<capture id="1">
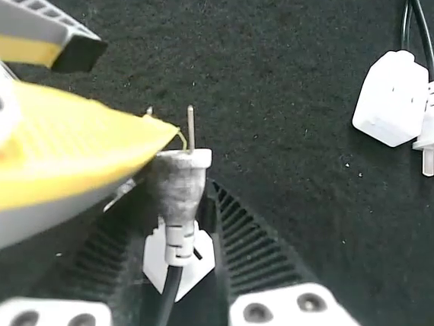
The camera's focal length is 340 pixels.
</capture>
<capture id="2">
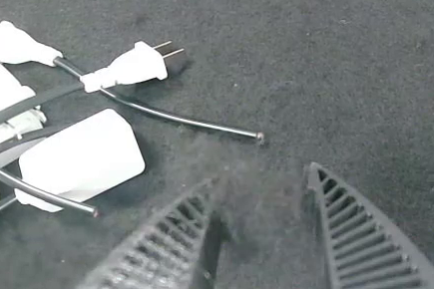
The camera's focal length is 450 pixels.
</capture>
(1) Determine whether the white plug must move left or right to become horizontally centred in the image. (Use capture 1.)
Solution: Left.
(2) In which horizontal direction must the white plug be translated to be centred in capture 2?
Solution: Right.
